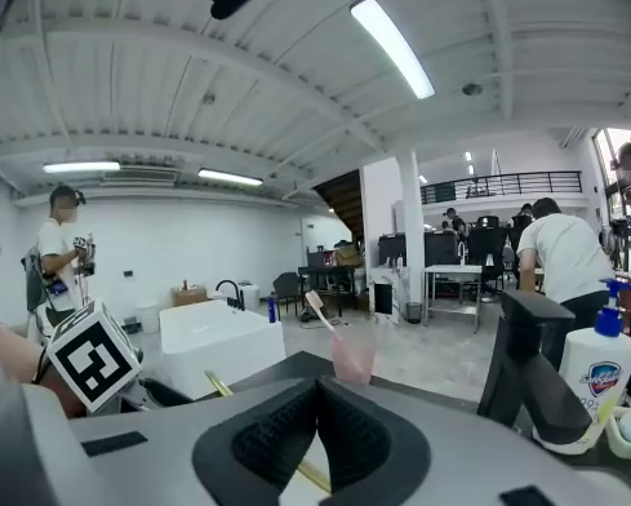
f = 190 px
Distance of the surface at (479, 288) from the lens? 2158 millimetres
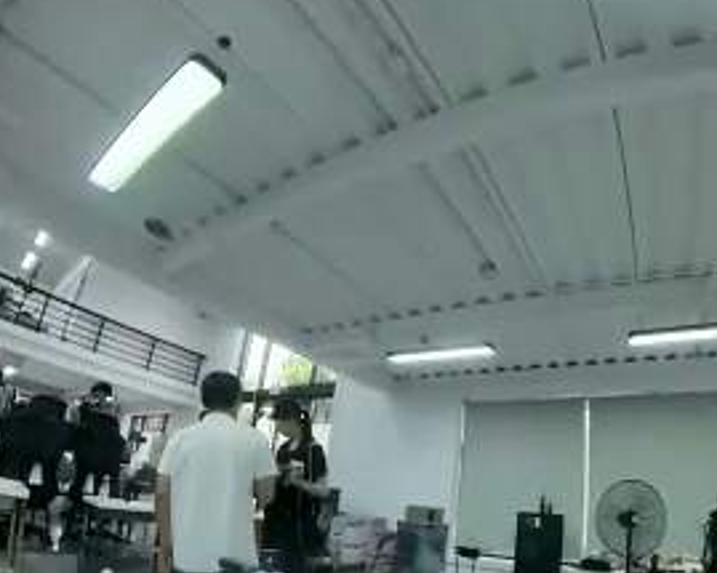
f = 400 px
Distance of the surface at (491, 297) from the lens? 3828 millimetres
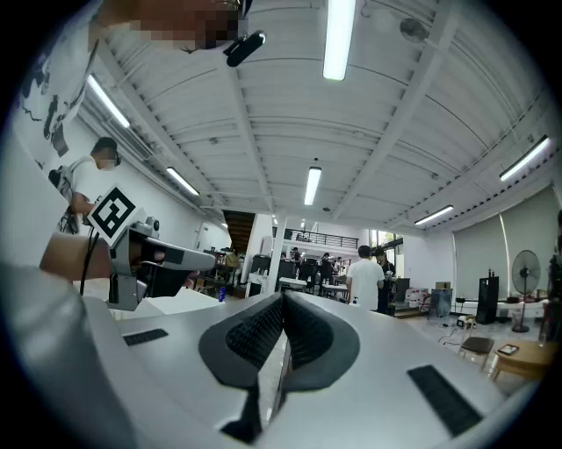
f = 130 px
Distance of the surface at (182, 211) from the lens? 4661 millimetres
